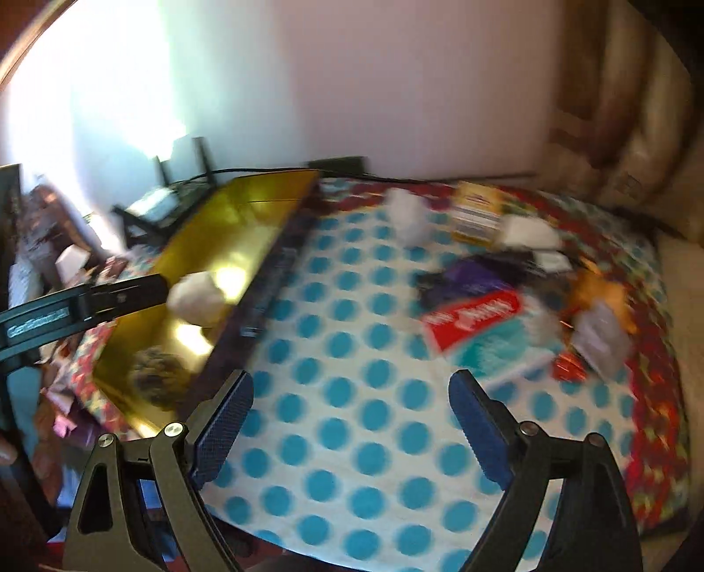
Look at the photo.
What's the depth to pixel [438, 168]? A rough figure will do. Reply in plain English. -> Seen from the camera, pixel [438, 168] lies at a depth of 350 mm.
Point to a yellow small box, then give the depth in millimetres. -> [477, 210], 252 mm
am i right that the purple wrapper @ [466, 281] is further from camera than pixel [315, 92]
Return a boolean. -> false
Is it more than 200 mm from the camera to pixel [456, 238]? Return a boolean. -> true
